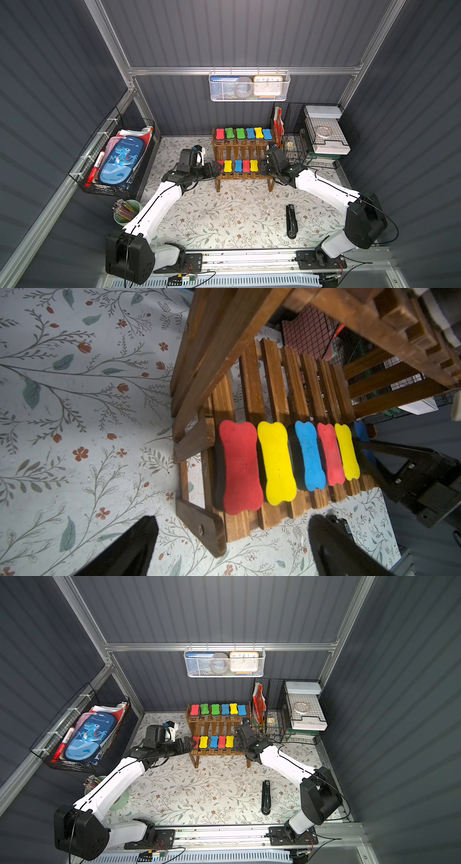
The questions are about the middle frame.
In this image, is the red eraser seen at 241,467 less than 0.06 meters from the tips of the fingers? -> yes
